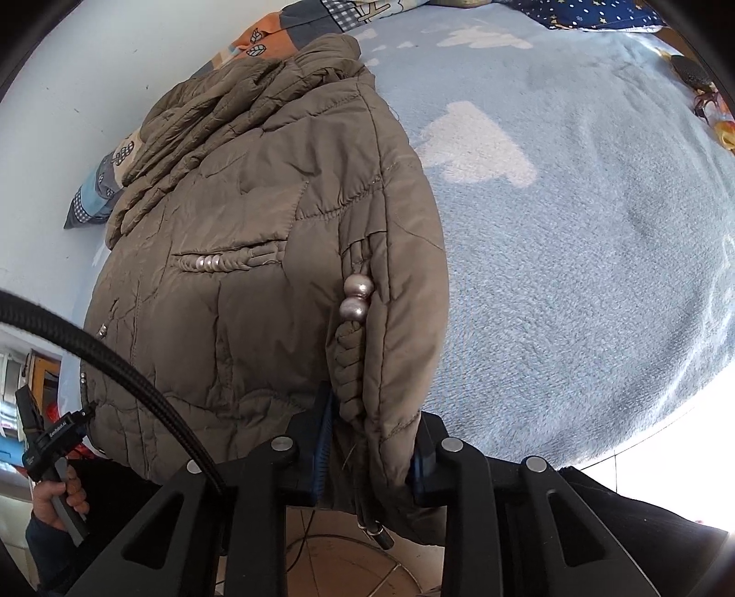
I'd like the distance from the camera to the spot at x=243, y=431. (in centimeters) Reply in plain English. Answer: From where the picture was taken, the spot at x=243, y=431 is about 13.4 centimeters away.
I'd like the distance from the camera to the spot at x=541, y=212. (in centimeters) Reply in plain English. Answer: From where the picture was taken, the spot at x=541, y=212 is about 11.7 centimeters away.
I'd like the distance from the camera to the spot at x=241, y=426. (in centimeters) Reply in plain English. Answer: From where the picture was taken, the spot at x=241, y=426 is about 13.5 centimeters away.
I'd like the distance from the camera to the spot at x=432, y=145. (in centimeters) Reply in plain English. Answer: From where the picture was taken, the spot at x=432, y=145 is about 15.8 centimeters away.
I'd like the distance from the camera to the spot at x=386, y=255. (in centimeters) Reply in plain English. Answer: From where the picture was taken, the spot at x=386, y=255 is about 9.7 centimeters away.
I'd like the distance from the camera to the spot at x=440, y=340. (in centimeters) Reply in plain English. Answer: From where the picture was taken, the spot at x=440, y=340 is about 8.9 centimeters away.
